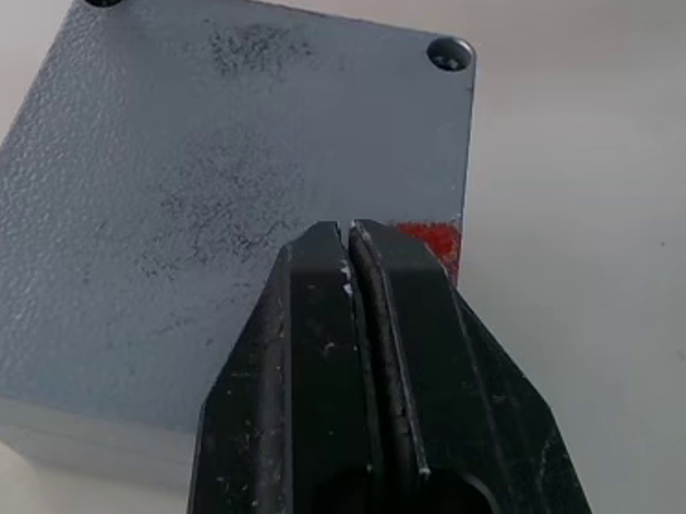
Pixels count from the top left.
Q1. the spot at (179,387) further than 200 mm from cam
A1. No

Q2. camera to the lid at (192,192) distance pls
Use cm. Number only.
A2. 10.5

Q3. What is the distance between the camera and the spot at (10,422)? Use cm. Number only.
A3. 10.2

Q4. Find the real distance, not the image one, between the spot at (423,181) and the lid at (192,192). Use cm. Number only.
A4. 3.5

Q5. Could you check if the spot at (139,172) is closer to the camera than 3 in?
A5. No

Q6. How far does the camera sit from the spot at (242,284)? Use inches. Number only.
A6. 3.9

